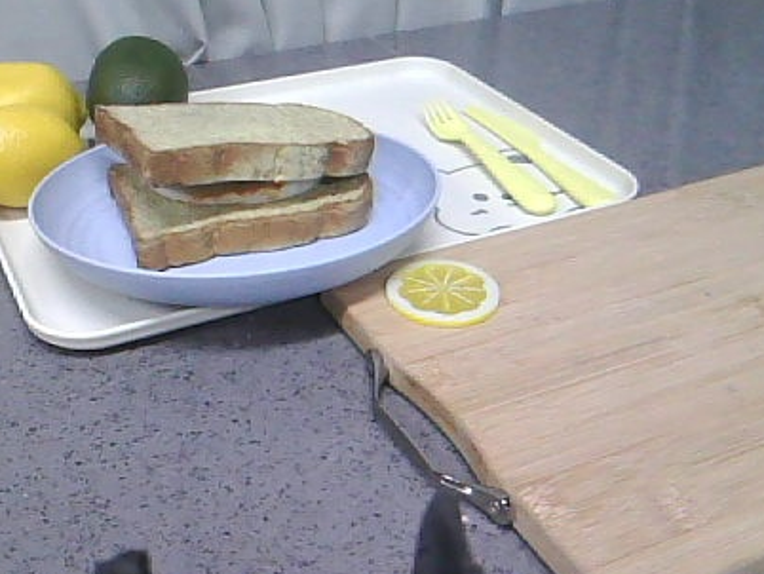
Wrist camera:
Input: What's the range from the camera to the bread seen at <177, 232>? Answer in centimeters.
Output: 48 cm
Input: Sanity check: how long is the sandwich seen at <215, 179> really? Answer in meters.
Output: 0.15 m
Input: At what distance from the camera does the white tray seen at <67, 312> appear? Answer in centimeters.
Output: 49 cm
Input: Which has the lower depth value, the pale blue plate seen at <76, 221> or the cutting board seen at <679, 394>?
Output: the cutting board
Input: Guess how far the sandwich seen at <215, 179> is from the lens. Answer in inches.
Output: 19 in
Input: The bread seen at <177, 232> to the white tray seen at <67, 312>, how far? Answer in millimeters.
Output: 71 mm
